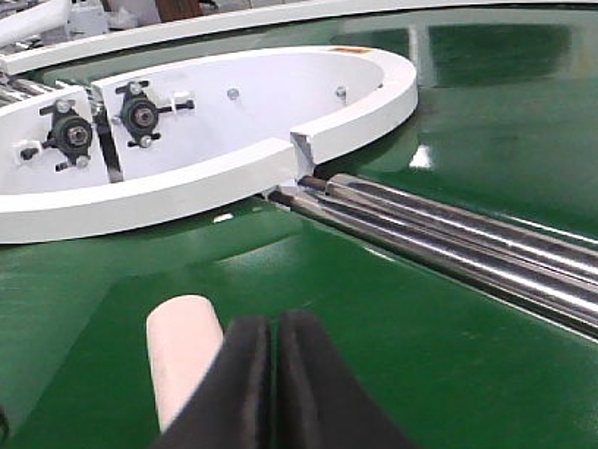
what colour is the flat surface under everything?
dark green
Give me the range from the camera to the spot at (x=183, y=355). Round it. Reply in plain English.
It's about 35 cm away.
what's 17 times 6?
102
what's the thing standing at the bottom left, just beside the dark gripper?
It's a pale pinkish cylinder with a rounded end.
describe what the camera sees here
A dark gripper and a pale rounded cylinder are over a shiny green surface, with shiny metal rollers on the right and a curved white-rimmed frame with black bearing-like fittings behind.
